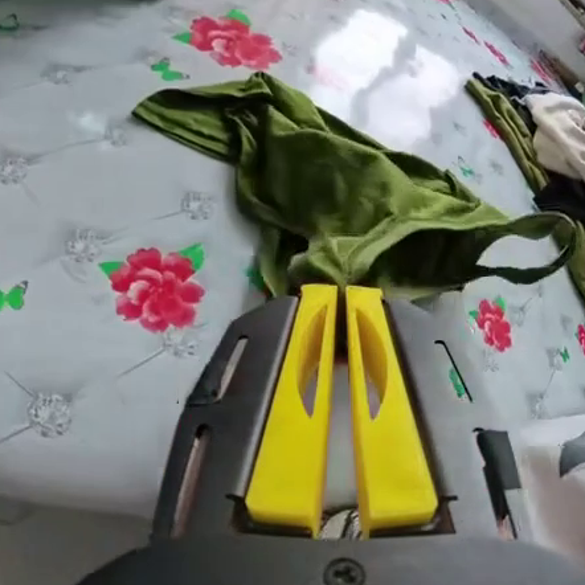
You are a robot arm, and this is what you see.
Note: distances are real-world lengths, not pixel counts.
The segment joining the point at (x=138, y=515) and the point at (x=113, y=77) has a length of 0.501 metres.
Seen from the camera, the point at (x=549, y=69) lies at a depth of 1.746 metres.
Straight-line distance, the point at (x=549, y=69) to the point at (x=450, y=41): 1.424 metres.
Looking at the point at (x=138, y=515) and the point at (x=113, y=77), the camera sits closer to the point at (x=138, y=515).
